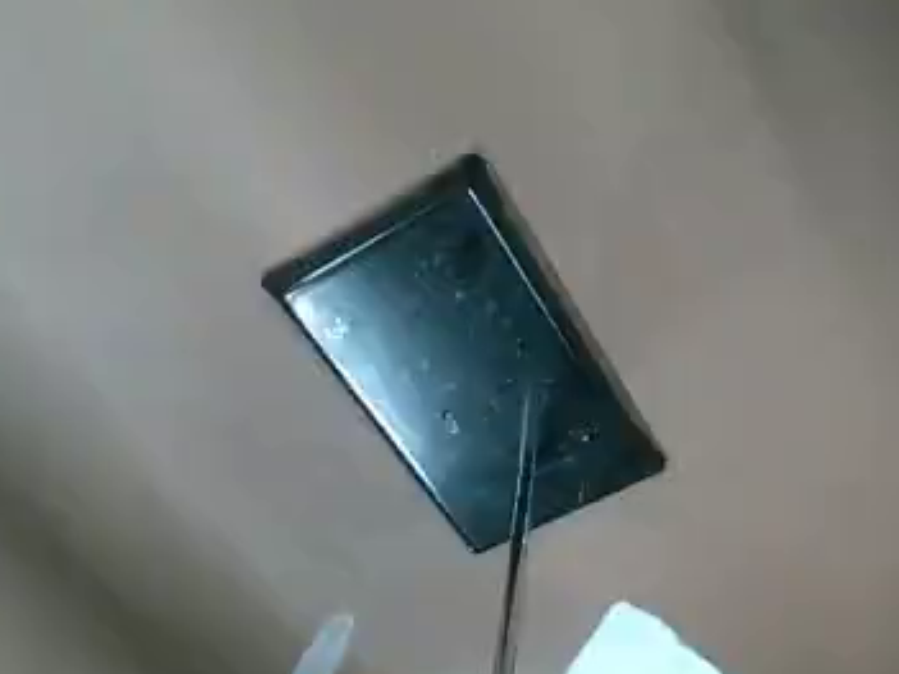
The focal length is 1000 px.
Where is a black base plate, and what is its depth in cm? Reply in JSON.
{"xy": [434, 303], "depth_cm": 51.8}
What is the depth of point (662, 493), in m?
0.600
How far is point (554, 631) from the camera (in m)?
0.662
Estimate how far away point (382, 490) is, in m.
0.597
